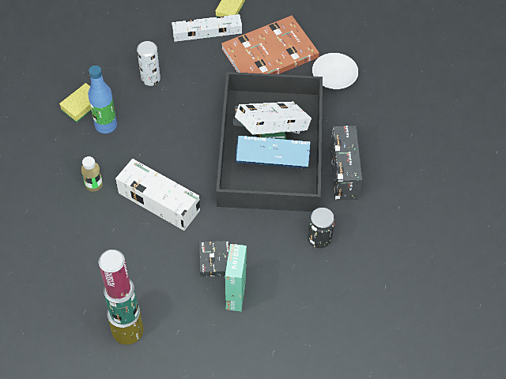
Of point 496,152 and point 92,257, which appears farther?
point 496,152

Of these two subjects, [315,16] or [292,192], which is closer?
[292,192]

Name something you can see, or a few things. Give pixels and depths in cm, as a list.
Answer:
- box (158, 194): 234.6 cm
- bowl (335, 70): 264.9 cm

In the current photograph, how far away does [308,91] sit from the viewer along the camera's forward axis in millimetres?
2596

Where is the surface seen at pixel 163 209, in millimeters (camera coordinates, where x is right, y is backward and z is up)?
(-223, -2350, -50)

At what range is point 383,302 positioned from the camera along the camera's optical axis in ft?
7.486

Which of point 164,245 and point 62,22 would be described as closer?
point 164,245

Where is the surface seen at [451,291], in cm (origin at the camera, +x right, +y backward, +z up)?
(48.1, -229.9, -24.9)

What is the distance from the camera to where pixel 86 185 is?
7.944 feet

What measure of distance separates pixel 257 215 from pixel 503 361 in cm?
69.1

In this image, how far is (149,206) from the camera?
2382 millimetres

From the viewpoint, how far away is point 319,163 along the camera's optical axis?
94.49 inches

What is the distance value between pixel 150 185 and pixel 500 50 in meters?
1.094

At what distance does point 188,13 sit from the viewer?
9.046 ft

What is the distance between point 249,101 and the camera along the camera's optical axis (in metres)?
2.589

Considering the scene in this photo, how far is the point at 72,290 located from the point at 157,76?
660 millimetres

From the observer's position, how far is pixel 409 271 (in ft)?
7.632

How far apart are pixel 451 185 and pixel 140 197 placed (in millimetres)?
803
